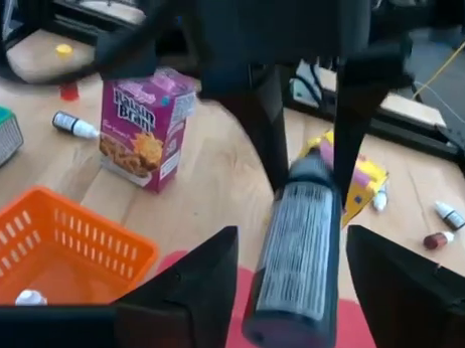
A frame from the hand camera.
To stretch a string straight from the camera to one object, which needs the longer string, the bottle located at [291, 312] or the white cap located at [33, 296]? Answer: the white cap
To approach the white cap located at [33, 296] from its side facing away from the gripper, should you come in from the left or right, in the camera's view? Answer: left
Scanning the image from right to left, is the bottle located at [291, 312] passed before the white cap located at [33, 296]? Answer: yes
